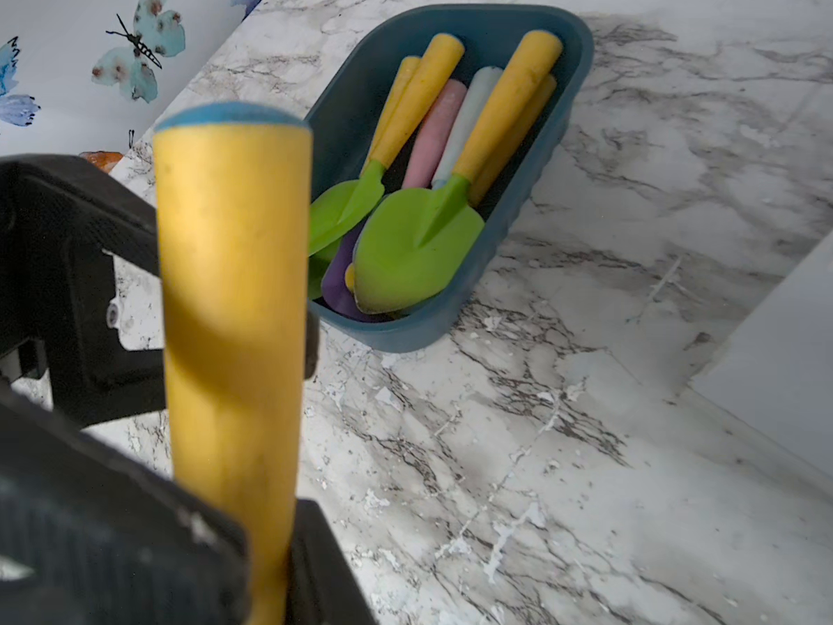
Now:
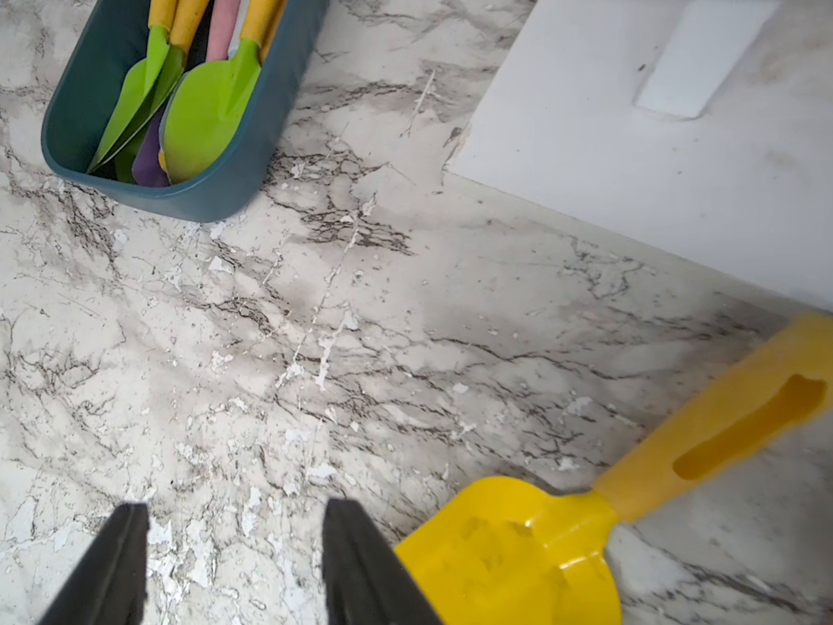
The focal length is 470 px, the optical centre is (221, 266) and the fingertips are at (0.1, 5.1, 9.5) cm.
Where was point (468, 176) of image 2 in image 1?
[716, 401]
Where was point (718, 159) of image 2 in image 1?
out of view
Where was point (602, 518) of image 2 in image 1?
out of view
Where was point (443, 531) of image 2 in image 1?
out of view
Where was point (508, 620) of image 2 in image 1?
out of view
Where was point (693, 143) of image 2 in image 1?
out of view
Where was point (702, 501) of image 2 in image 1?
out of view
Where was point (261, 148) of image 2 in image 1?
[459, 294]
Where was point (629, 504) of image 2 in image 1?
out of view
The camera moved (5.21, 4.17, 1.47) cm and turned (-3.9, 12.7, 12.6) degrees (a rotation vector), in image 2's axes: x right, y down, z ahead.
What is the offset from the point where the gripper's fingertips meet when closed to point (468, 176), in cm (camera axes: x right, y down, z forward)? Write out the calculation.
In image 1: (716, 401)
Lens distortion: small, but non-square pixels can throw off triangulation
Depth ≈ 25.1 cm
Right of the camera ≈ 13.2 cm
Down from the camera ≈ -4.4 cm
Offset = (right, down, depth) − fingertips = (13.2, -4.4, 25.1) − (0.1, 5.1, 9.5) = (13.1, -9.5, 15.6) cm
Between the fingers? no
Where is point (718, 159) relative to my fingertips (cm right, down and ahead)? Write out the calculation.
In image 1: out of view, so can't triangulate
Depth ≈ 20.9 cm
Right of the camera ≈ 22.2 cm
Down from the camera ≈ -4.4 cm
Offset = (right, down, depth) − fingertips = (22.2, -4.4, 20.9) − (0.1, 5.1, 9.5) = (22.1, -9.5, 11.4) cm
Between the fingers? no
